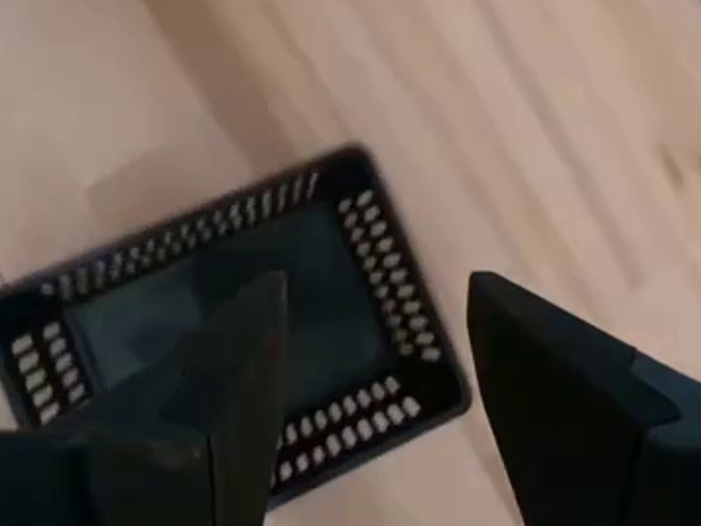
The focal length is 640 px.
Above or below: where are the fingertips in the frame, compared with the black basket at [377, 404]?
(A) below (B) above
B
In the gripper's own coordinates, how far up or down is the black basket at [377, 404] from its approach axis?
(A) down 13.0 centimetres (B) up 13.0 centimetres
A
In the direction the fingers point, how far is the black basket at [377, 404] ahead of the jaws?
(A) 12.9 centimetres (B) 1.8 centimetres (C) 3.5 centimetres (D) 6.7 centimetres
A
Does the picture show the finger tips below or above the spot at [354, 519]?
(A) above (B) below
A
